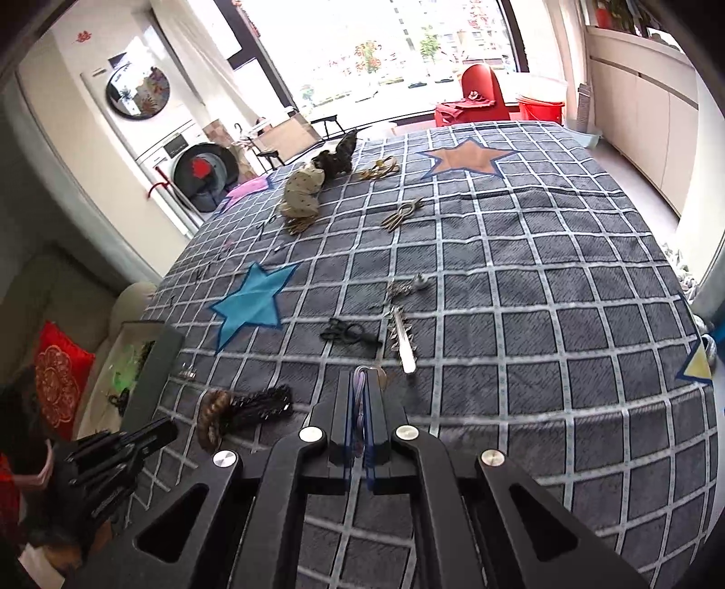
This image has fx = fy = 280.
* **proximity winner the spot at column 432, row 367 vs the spot at column 345, row 480:** The spot at column 345, row 480.
* **the spot at column 543, row 293 vs the spot at column 321, row 215 farther:** The spot at column 321, row 215.
* **closer one (the spot at column 306, row 475, the spot at column 565, row 257):** The spot at column 306, row 475.
* **camera range to the spot at column 226, row 128:** 165.5 cm.
* **3D distance between the spot at column 321, row 215 and the spot at column 565, row 257:** 29.0 cm.
